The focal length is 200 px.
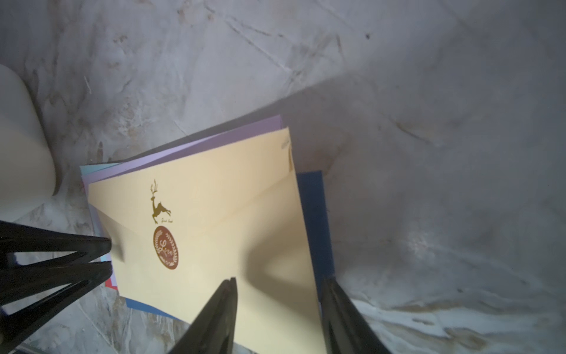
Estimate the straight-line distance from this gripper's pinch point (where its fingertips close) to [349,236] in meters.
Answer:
0.044

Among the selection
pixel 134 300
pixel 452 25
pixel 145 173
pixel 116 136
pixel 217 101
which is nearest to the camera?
pixel 452 25

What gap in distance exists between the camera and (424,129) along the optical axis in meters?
0.088

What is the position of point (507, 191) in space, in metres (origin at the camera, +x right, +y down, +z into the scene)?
(0.093, 0.006, 0.080)

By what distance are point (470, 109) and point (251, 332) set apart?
6.27 inches

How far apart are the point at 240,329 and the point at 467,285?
0.420ft

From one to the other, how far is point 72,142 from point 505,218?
1.059 ft

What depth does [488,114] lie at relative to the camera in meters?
0.079

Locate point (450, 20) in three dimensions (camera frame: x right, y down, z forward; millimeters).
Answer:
(69, -58, 79)

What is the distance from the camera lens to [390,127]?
0.303ft

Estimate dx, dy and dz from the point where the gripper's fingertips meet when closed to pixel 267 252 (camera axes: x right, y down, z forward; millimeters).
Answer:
(-7, -11, 14)

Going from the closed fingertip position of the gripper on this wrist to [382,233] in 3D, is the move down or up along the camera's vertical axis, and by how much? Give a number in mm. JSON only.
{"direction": "up", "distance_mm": 23}

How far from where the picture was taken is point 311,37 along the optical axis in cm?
9.9

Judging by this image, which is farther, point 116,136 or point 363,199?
point 116,136

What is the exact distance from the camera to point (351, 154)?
10.1 cm

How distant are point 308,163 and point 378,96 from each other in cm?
4.5

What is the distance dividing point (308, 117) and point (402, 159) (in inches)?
1.93

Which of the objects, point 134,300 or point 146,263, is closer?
point 146,263

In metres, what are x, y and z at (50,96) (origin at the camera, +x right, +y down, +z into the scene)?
(-0.230, -0.074, 0.198)

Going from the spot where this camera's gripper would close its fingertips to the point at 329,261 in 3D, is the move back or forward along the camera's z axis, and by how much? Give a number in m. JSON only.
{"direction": "forward", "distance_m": 0.018}

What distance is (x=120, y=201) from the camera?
0.552 feet

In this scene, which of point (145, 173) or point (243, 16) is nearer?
point (243, 16)

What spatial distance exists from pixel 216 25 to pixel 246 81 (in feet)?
0.119

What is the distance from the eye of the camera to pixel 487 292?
0.088 meters

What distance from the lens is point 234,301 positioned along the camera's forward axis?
3.59 inches

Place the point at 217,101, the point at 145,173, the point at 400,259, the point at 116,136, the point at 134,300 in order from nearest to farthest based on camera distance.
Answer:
1. the point at 400,259
2. the point at 217,101
3. the point at 145,173
4. the point at 116,136
5. the point at 134,300

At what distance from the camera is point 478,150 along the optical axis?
0.082m
